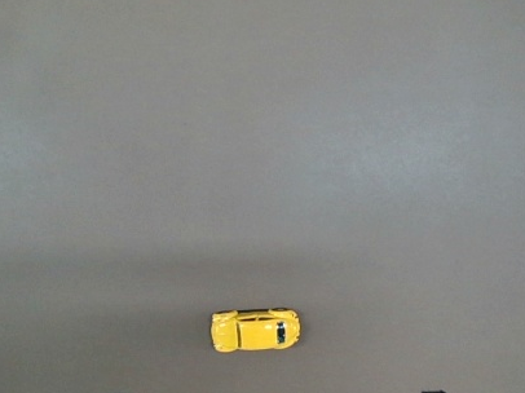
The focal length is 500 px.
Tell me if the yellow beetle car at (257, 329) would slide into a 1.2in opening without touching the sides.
nope
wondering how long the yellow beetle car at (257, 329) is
4.1in
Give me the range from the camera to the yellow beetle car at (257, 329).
22.8in
